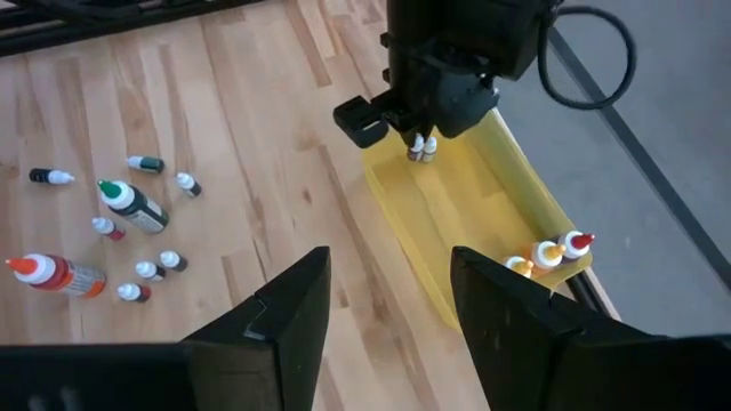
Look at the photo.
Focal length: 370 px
Align with the white cap near 168,256: left or right?
left
Align with the translucent yellow tray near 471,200: left or right?
right
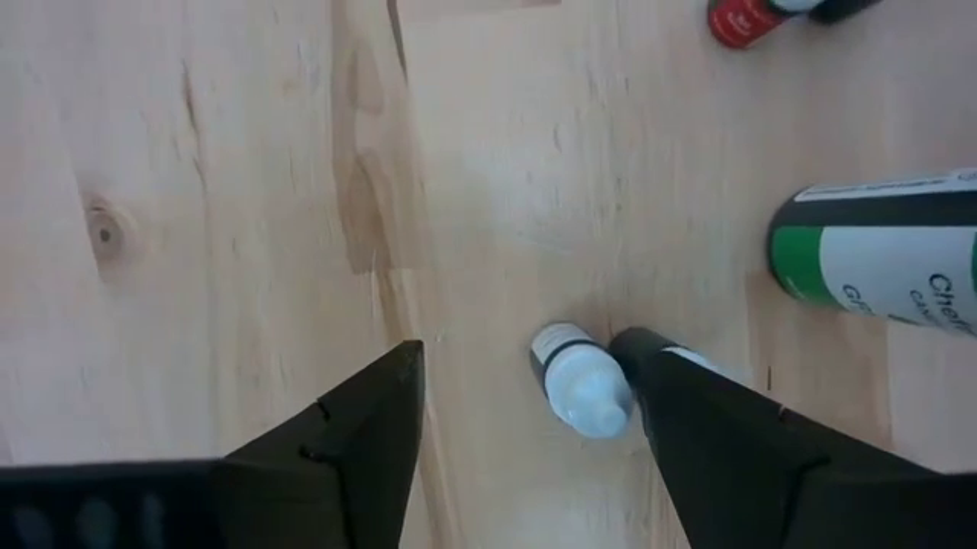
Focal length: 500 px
Align with the green-capped bottle near 870,243: left or right?
right
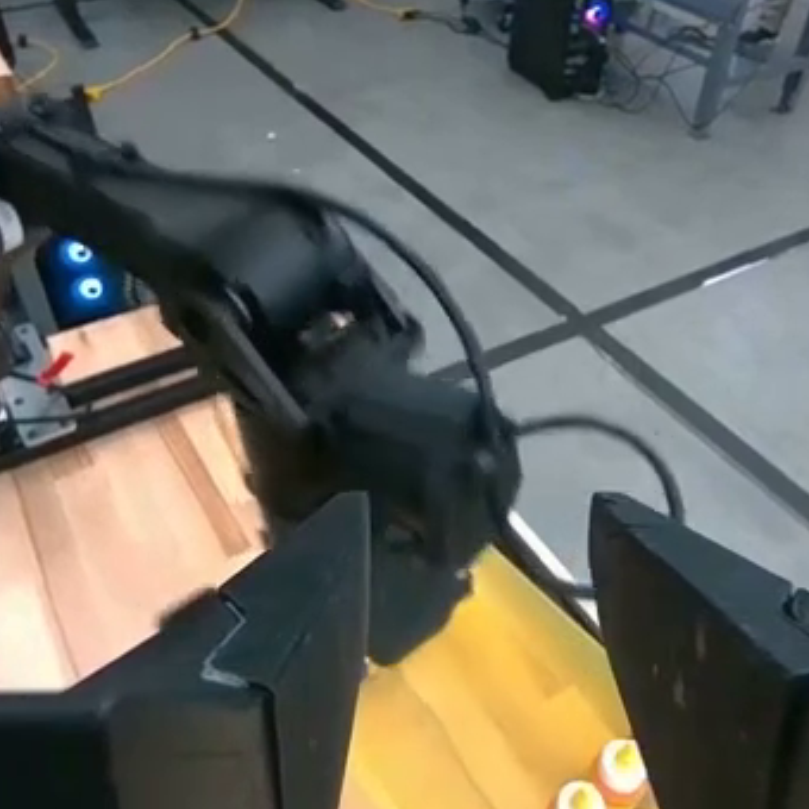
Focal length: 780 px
Align with the bottle near 581,798: left or right?
right
